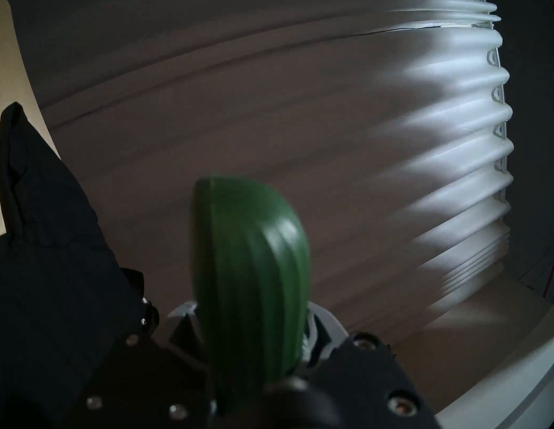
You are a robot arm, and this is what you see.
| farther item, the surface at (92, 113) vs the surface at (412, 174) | the surface at (412, 174) |
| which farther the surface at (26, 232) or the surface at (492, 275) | the surface at (492, 275) |
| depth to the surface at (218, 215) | 0.068 metres |
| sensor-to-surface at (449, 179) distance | 1.426 metres |
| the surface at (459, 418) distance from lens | 0.819 metres |
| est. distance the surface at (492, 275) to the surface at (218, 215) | 2.587 metres |
